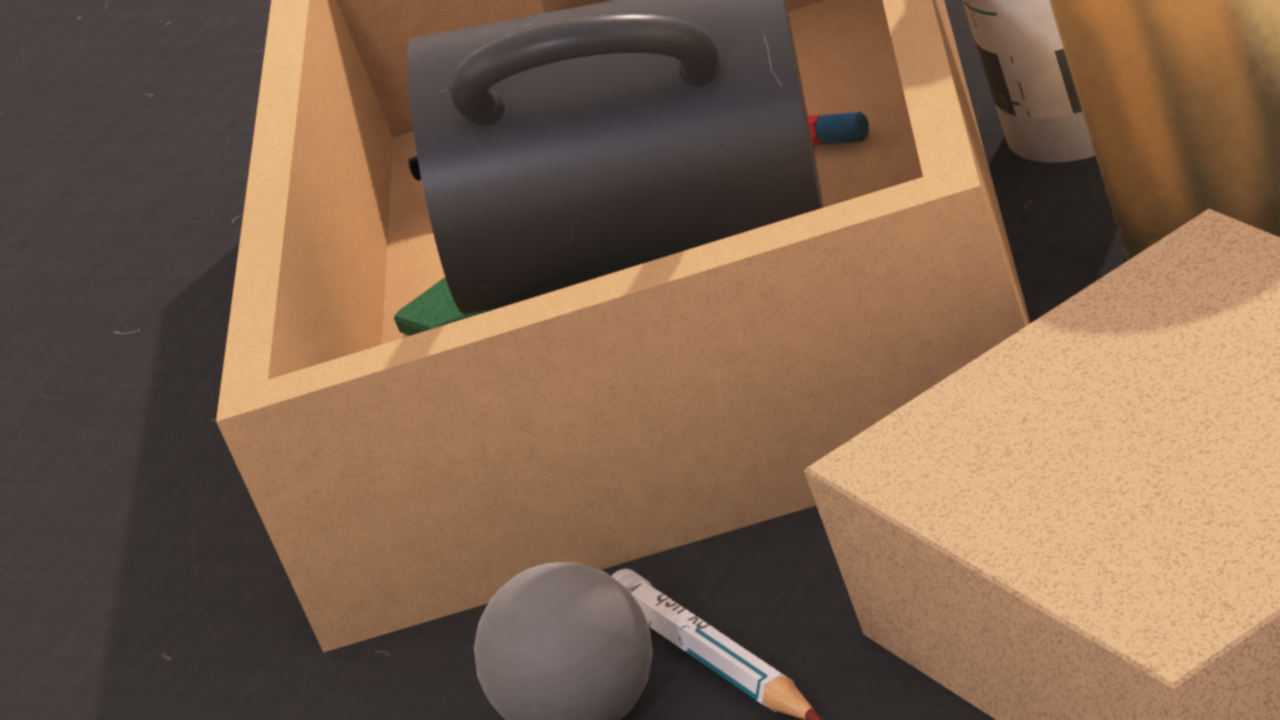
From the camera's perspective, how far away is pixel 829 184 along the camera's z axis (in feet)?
3.422

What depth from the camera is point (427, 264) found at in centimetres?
108.4

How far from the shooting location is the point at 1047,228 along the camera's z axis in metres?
0.986

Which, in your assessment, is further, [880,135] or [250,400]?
[880,135]

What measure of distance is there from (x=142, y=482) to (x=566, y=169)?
7.60 inches

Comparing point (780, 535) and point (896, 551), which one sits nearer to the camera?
point (896, 551)

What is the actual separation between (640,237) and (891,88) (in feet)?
0.599

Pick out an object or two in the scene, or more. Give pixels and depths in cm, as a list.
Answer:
- mug [605, 139]: 91.3 cm
- pencil [716, 649]: 85.1 cm

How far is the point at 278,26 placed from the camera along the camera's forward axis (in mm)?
1089

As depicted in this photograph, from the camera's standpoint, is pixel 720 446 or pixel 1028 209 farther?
pixel 1028 209

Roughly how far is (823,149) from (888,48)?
0.059m

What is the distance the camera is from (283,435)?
89.1 centimetres

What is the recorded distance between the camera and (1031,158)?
1021 mm

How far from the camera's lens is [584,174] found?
36.03 inches

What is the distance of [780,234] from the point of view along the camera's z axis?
0.874 meters

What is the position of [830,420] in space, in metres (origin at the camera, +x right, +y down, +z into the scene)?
(0.048, 0.015, 0.894)

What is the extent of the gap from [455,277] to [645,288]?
0.076 m

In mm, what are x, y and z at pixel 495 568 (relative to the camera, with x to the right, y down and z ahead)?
(-37, 54, 913)
